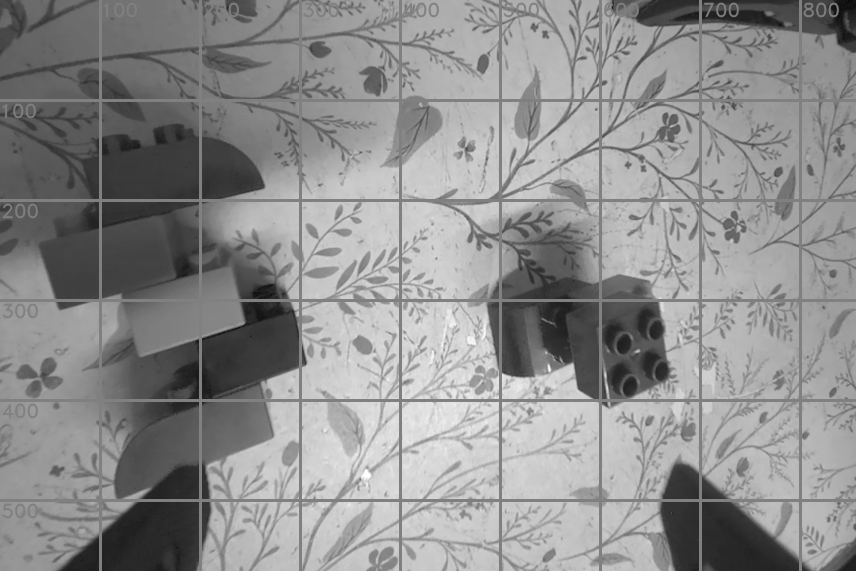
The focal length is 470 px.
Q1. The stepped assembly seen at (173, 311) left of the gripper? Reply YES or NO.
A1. YES.

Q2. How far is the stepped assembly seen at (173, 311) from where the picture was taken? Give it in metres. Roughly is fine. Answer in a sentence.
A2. Judging by eye, the stepped assembly seen at (173, 311) is 0.14 m from the camera.

